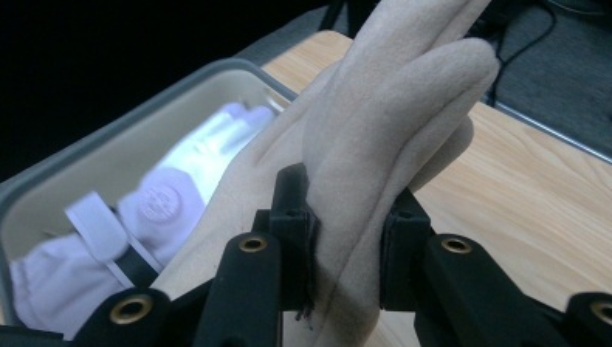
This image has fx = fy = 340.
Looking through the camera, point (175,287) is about 11.9 centimetres away.
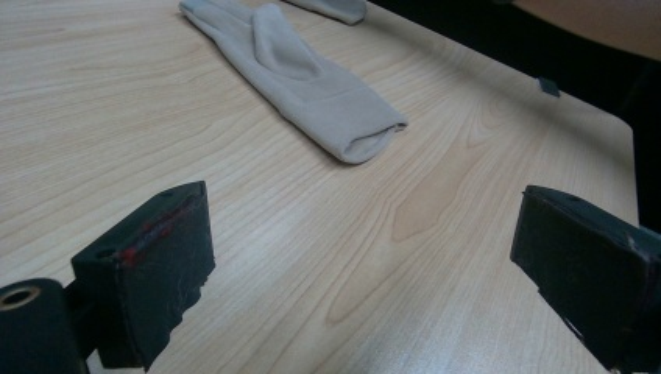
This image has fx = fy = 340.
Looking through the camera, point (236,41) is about 28.6 centimetres away.
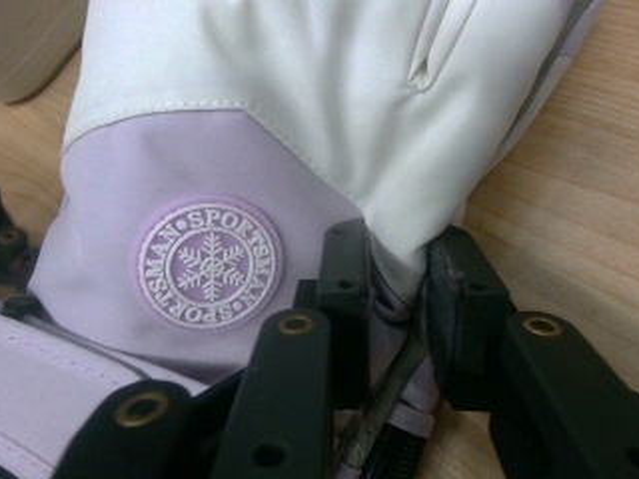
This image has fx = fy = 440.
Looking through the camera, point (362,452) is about 8.9 centimetres away.
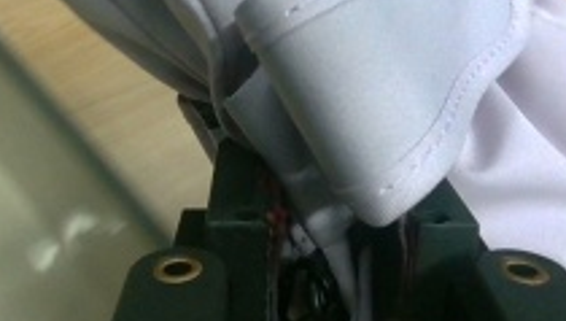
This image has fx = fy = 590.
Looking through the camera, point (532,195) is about 12.0 centimetres away.
